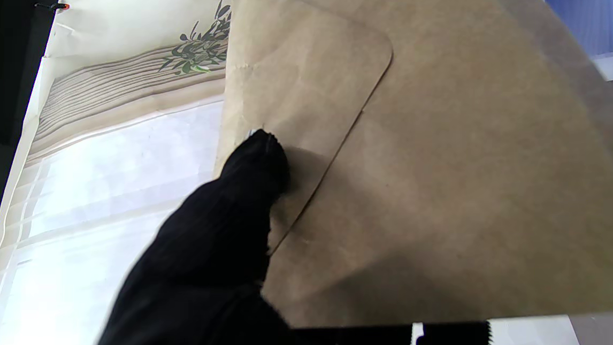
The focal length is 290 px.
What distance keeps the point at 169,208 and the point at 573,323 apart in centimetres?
63.5

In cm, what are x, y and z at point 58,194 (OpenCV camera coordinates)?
(-58.6, 5.2, 67.4)

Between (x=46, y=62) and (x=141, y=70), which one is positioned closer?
(x=141, y=70)

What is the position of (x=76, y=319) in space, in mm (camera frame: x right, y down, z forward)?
(-426, 272, 525)

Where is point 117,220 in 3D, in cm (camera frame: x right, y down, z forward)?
(-38.4, 9.8, 58.5)

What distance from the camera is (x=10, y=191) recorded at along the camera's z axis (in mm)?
735

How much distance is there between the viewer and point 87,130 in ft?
2.468

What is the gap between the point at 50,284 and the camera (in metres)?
0.568

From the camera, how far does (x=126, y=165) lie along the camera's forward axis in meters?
0.649

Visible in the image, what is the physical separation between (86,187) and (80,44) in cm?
67.2

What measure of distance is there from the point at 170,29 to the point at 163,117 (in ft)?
1.282

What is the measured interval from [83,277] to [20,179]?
415mm

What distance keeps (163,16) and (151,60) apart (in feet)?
0.642

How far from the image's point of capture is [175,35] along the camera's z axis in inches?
34.89

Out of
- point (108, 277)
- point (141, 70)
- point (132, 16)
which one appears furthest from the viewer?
point (132, 16)

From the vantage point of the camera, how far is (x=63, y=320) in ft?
1.744

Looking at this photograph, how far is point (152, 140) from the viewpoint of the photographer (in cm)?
66.2

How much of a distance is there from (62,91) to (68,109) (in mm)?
117

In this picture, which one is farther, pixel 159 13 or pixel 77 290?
pixel 159 13

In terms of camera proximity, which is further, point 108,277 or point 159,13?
point 159,13

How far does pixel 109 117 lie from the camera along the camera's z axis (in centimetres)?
74.4

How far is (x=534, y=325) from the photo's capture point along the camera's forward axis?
1.222ft

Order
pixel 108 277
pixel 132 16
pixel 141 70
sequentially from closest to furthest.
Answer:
pixel 108 277 < pixel 141 70 < pixel 132 16
